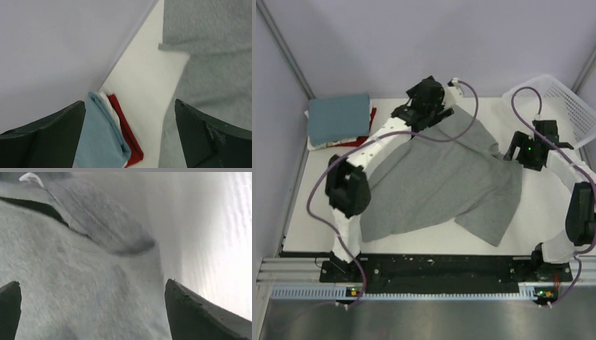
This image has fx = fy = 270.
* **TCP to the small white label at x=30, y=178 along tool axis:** 9.6 centimeters
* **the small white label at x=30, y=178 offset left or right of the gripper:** 5.0 centimeters to the left
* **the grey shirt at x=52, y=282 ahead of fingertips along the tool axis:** 5.1 centimeters
